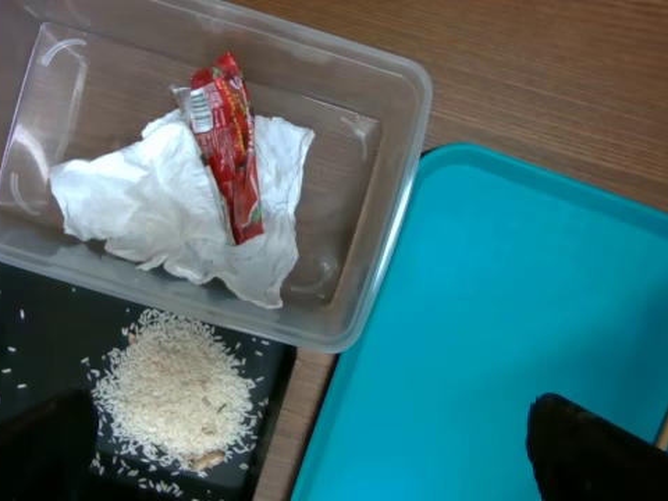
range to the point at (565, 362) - 38 cm.
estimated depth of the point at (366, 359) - 37 cm.
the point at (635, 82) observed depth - 38 cm.
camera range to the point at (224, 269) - 33 cm.
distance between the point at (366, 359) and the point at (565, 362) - 17 cm.
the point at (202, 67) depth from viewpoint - 36 cm.
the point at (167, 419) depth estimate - 36 cm.
